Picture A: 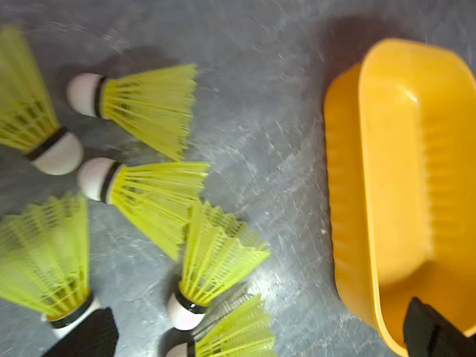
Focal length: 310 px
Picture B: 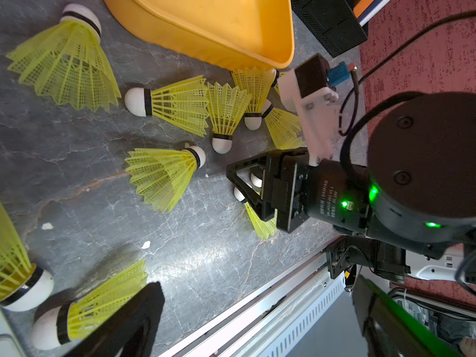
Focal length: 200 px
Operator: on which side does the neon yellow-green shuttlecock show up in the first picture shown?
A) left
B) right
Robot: A
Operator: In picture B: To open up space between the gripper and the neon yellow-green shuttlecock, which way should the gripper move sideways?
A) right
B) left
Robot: A
